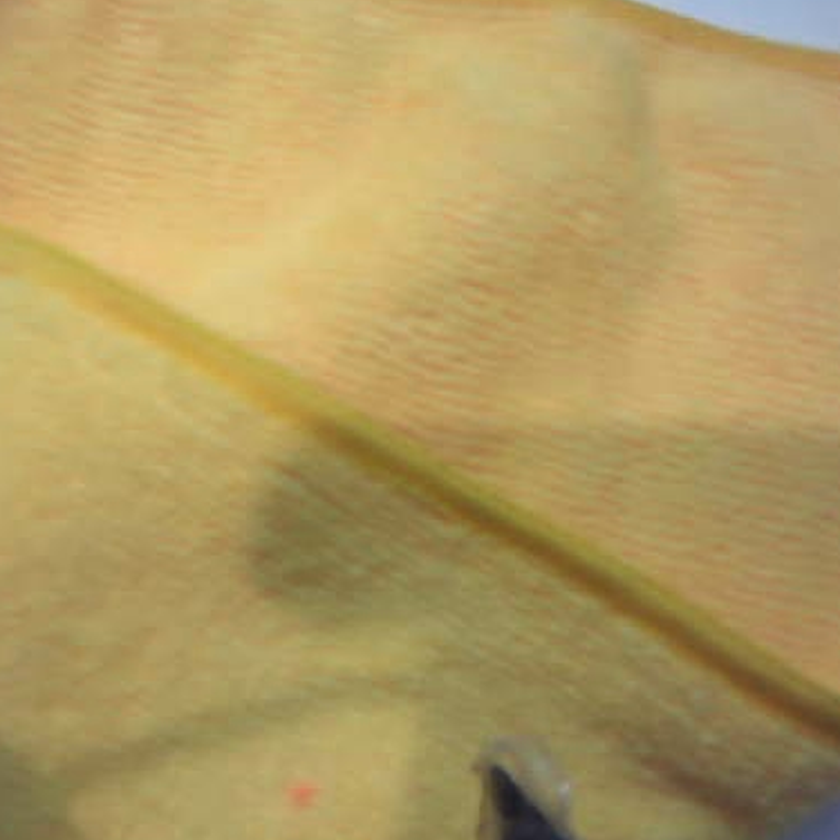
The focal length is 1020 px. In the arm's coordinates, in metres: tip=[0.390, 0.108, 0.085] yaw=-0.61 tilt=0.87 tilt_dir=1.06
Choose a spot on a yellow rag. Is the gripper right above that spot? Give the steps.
Yellow rag: pixel (256, 381)
Where the gripper would land: (233, 774)
Error right in the picture ≈ 0.003 m
Error up in the picture ≈ 0.045 m
Picture right, in the arm's axes = (cos(yaw), sin(yaw)) = (cos(-0.61), sin(-0.61)) = (0.820, -0.573)
Picture up, in the arm's axes = (-sin(yaw), cos(yaw)) = (0.573, 0.820)
Move = error right × picture right + error up × picture up = 0.003 × (0.820, -0.573) + 0.045 × (0.573, 0.820) = (0.028, 0.035) m
Goal = tip + move = (0.390, 0.108) + (0.028, 0.035) = (0.418, 0.143) m
Distance to move = √(0.028² + 0.035²) = 0.045 m
Lined up (within 0.02 m)? 0.045 ≥ 0.02, so no
